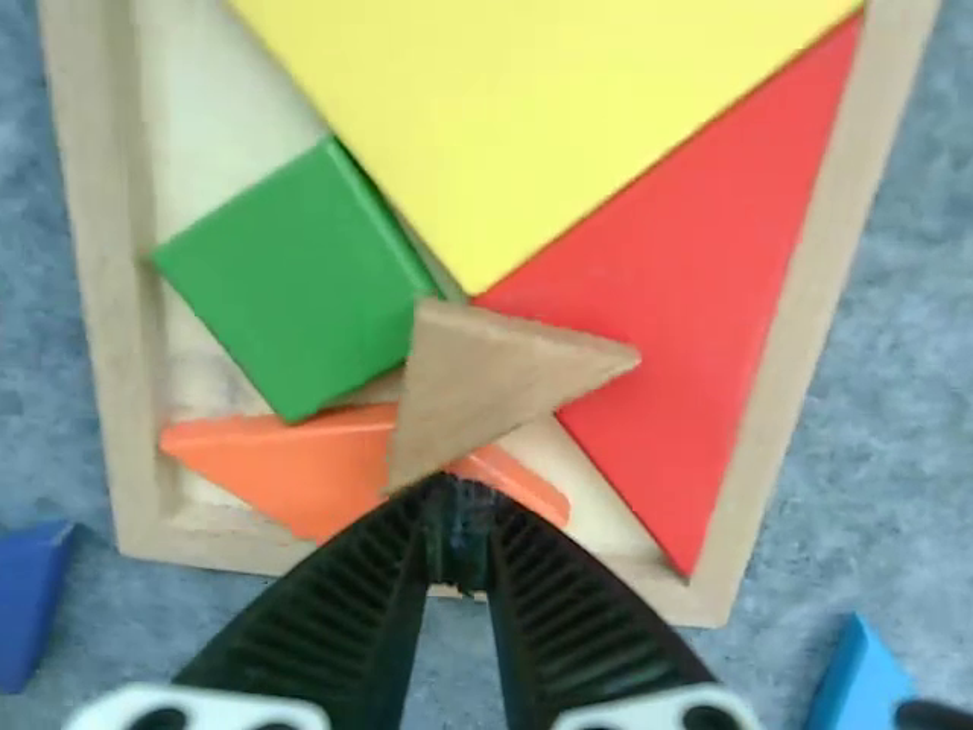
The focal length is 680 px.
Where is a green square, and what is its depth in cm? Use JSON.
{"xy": [291, 282], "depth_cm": 10.8}
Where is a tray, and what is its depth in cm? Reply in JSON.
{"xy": [90, 301], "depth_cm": 11.1}
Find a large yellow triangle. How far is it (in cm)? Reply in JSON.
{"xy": [517, 108], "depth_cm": 9.8}
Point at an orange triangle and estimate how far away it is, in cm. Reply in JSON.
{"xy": [291, 464], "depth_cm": 12.3}
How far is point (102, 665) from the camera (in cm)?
15.7
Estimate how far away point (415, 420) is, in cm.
10.5
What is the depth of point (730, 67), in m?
0.095
